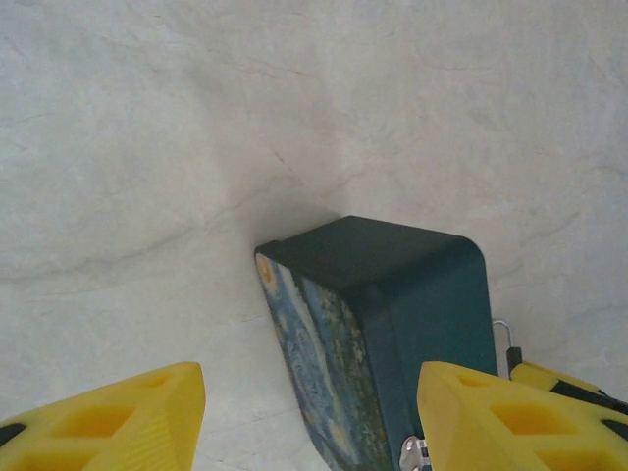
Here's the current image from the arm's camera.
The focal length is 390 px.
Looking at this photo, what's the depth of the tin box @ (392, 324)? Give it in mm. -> Approximately 162 mm
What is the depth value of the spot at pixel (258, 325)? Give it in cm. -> Approximately 27.5 cm
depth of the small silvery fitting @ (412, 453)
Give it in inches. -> Approximately 6.9 in
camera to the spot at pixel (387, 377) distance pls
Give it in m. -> Approximately 0.164 m
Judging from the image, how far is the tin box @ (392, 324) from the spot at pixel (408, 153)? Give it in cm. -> Approximately 18.4 cm
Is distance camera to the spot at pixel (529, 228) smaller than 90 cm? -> Yep
